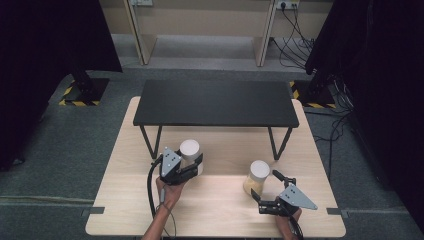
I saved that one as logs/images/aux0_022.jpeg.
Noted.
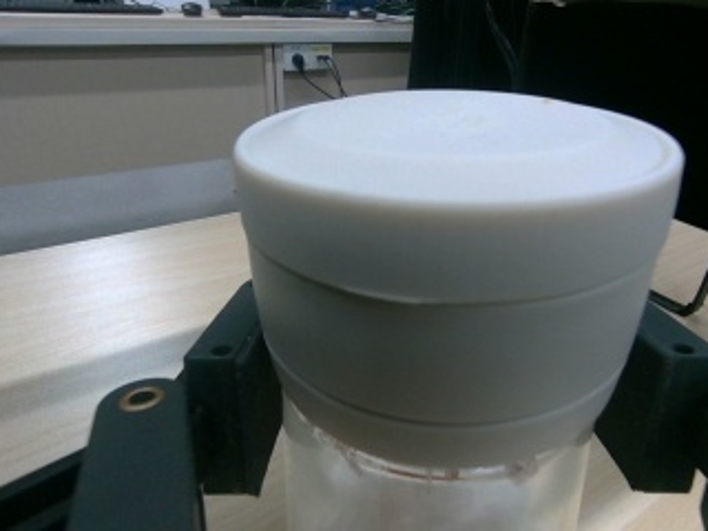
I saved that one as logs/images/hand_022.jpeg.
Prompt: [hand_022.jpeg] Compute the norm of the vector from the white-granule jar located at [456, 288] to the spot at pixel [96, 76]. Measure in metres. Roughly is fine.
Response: roughly 1.62 m

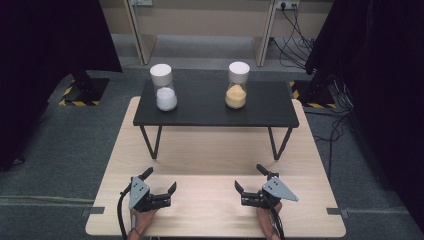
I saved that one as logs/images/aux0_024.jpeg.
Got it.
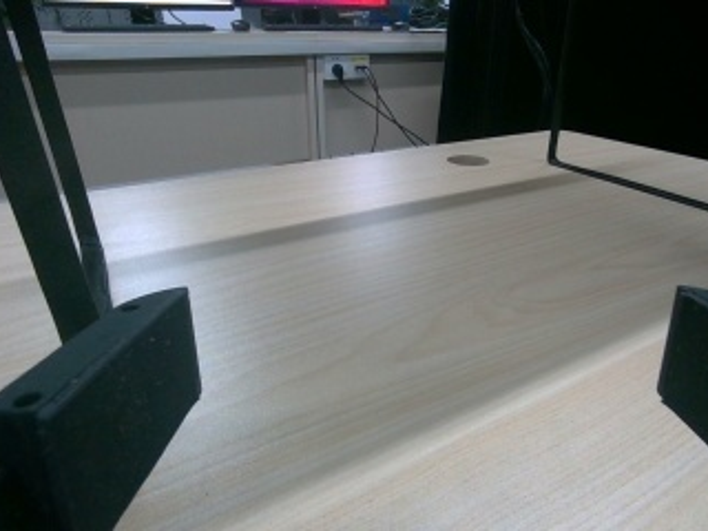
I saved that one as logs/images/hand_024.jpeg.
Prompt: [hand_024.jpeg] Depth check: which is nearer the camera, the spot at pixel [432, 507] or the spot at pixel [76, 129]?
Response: the spot at pixel [432, 507]

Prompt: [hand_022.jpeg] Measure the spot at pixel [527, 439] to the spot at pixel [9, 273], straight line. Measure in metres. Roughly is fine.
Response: roughly 0.45 m

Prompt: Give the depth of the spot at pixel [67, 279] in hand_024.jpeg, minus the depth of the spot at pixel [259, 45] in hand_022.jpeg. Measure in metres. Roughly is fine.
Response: -1.36 m

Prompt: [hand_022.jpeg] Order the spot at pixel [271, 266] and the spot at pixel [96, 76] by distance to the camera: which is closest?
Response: the spot at pixel [271, 266]

